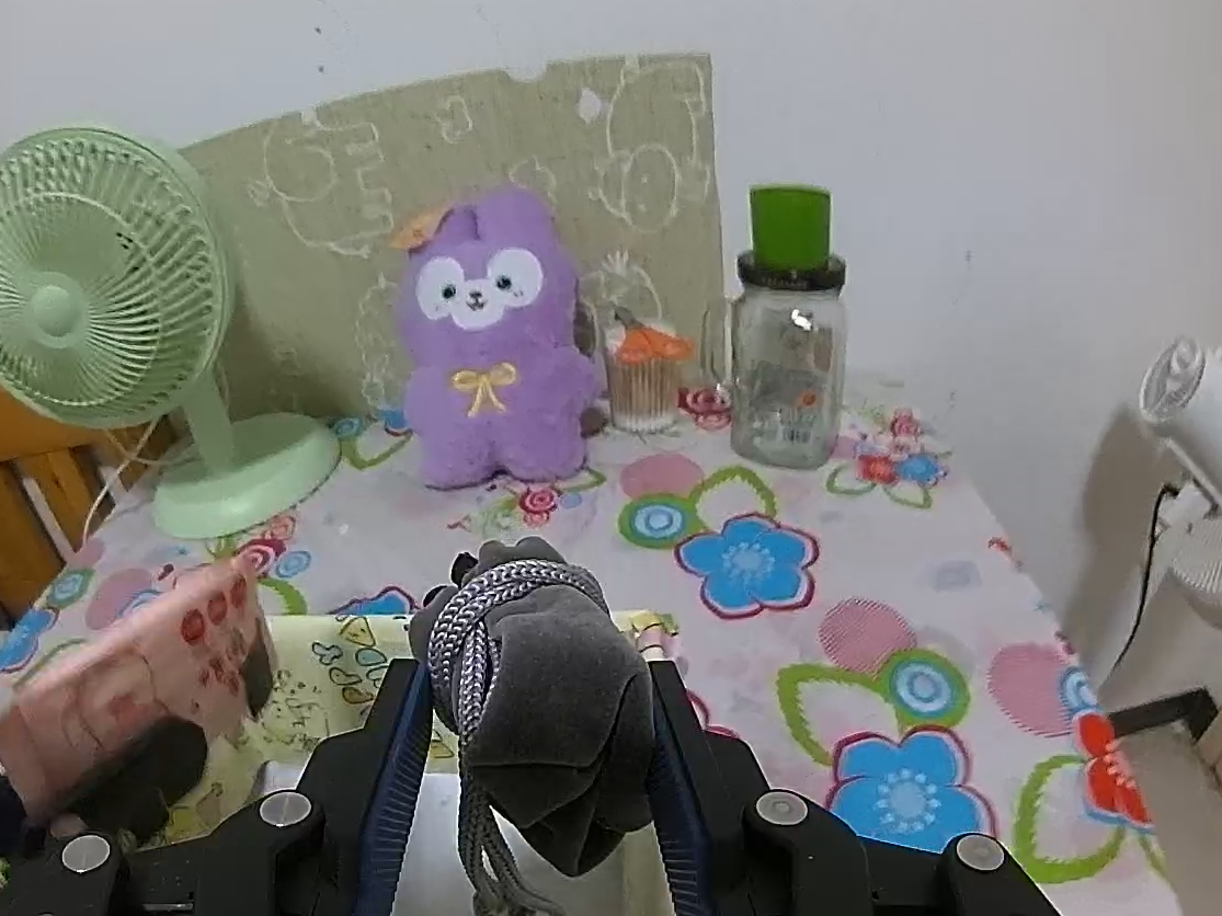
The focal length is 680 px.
From the camera's view, to catch the green desk fan before it topples sideways into the grey drawstring pouch, put the support on its left or right side? right
If the grey drawstring pouch is tapped gently on its left side as the camera sees it, so it shifts a bit, are the green desk fan and the grey drawstring pouch further apart or closer together afterwards? further apart
